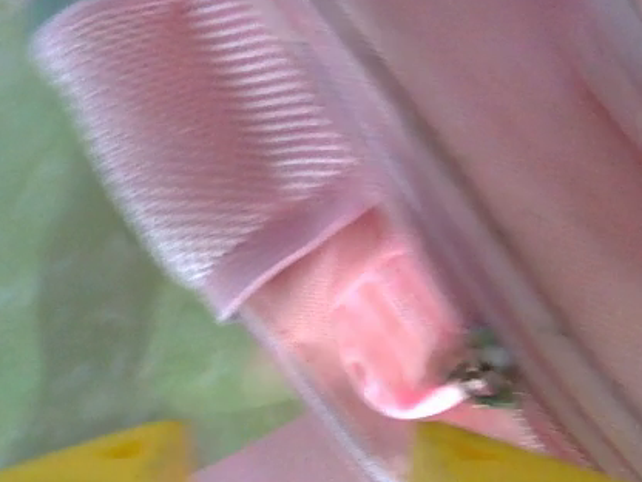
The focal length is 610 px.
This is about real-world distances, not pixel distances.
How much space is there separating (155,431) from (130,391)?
10.4 centimetres

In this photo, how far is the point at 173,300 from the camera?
18.4 centimetres

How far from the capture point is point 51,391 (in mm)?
182

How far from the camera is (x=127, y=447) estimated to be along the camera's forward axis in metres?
0.08

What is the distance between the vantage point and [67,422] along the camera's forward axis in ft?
0.59

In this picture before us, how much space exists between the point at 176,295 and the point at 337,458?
0.07 m

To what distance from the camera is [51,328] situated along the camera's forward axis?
185 mm

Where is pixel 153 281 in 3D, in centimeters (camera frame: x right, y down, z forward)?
(-5.2, 1.3, 18.5)

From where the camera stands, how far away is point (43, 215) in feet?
0.62

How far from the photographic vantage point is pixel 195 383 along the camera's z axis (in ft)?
0.59

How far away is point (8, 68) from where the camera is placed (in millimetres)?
198

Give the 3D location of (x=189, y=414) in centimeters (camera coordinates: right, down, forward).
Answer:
(-3.9, 5.1, 17.9)

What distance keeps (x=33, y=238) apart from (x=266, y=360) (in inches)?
3.32

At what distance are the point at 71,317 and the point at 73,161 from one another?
5.0 cm

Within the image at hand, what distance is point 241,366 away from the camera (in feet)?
0.59

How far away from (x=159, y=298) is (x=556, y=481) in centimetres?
13.6

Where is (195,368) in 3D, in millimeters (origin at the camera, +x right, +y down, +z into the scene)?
(-38, 38, 181)

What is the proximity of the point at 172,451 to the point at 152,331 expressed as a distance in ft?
0.35
